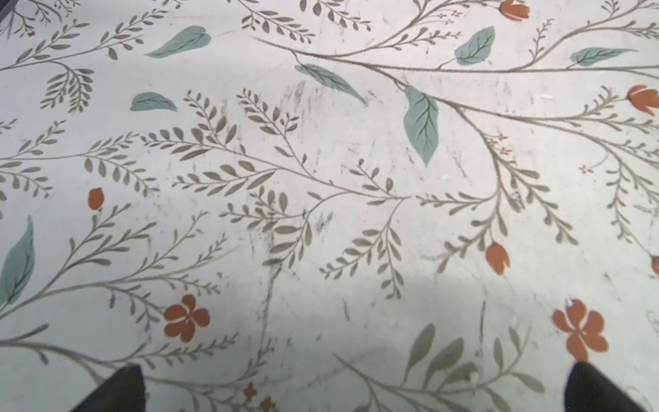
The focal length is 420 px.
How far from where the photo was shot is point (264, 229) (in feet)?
0.53

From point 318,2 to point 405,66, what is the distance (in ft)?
0.22

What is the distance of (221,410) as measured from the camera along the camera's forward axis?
0.445 ft

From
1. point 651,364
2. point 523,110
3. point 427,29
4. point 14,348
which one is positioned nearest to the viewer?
point 651,364

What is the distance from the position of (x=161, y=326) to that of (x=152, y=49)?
13.4 cm

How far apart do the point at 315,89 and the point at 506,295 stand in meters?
0.11

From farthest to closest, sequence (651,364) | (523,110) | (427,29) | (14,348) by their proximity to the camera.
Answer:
(427,29) → (523,110) → (14,348) → (651,364)

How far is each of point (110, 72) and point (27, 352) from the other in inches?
4.75

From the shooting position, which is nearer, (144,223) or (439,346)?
(439,346)

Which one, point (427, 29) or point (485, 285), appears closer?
point (485, 285)

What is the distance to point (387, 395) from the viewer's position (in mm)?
133

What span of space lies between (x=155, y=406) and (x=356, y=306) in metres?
0.07

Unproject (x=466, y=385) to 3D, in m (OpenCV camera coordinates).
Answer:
(0.041, 0.049, 0.132)

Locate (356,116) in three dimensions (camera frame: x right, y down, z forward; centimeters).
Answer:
(1.2, -3.7, 18.2)

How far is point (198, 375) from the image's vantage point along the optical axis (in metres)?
0.14

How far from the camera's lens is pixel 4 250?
16.8 centimetres

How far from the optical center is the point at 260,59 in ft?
0.67

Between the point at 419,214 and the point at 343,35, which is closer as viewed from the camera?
the point at 419,214

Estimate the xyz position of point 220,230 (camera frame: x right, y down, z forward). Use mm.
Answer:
(-40, 8, 163)

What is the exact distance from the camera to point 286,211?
0.538ft

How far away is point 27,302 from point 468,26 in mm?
214

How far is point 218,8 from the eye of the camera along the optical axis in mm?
225

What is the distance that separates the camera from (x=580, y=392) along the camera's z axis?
9.0 centimetres
